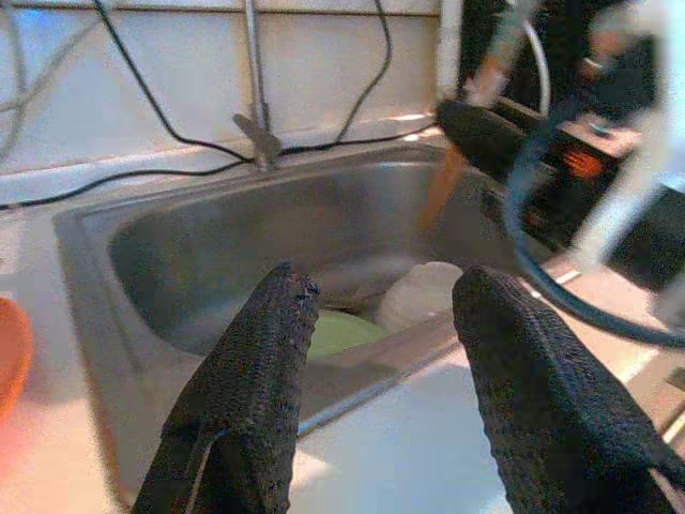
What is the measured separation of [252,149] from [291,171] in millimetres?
66

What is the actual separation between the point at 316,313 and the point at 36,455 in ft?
0.534

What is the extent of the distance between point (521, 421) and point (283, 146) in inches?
24.78

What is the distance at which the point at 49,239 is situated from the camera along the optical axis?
0.404m

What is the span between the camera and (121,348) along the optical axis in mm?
244

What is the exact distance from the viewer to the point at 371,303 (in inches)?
23.85

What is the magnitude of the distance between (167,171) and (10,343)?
366 mm

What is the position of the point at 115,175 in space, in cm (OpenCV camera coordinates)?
(-28.6, -10.4, 52.8)

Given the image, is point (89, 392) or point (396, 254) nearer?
point (89, 392)

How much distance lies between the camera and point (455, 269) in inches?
22.35

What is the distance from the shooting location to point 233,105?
59.5 cm

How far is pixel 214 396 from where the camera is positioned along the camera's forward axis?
6.5 centimetres

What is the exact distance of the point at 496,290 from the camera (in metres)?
0.086

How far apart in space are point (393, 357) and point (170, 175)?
0.449m

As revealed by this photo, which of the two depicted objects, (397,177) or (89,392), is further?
(397,177)

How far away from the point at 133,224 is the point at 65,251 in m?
0.078

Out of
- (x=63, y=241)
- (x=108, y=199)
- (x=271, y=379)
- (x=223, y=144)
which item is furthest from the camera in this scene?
(x=223, y=144)

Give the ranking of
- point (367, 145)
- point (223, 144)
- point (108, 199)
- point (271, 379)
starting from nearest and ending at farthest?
point (271, 379) < point (108, 199) < point (223, 144) < point (367, 145)

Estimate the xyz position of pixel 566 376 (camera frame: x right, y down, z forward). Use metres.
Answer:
(0.033, 0.017, 0.064)

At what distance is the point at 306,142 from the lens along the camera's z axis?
677 mm

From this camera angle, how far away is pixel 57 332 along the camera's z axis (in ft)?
0.864

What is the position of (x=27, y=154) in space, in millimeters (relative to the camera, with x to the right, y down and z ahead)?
(-357, -117, 478)

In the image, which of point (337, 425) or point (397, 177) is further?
point (397, 177)
